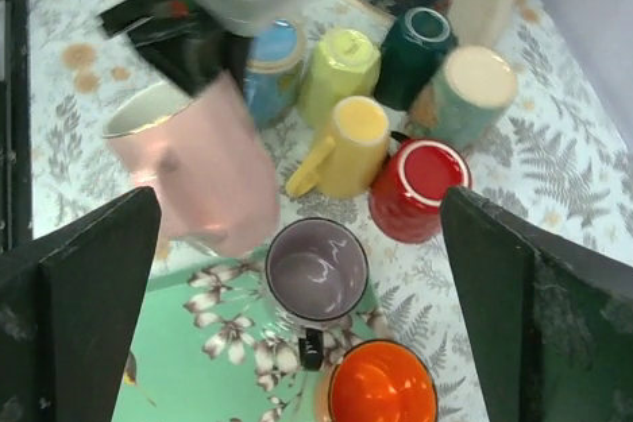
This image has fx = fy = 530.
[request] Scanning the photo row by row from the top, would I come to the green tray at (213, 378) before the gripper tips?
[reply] no
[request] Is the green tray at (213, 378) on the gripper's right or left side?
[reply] left
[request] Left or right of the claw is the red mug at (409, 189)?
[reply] right
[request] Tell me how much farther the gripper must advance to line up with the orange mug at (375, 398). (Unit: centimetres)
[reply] 3.8 cm
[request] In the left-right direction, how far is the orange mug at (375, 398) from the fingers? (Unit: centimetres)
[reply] 6.7 cm right
